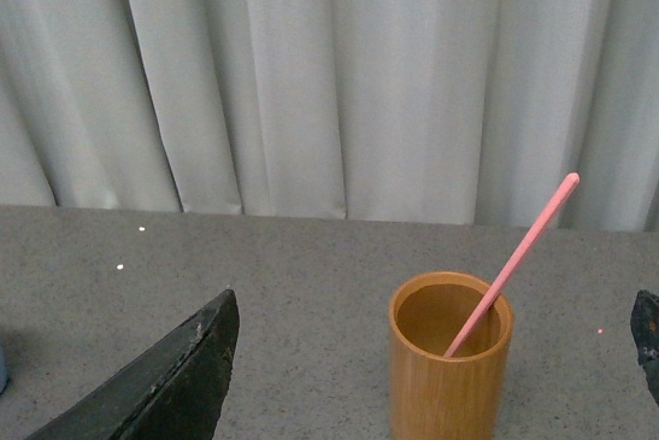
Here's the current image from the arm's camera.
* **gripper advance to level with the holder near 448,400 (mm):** 119
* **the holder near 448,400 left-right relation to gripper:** right
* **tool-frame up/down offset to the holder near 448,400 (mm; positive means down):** 192
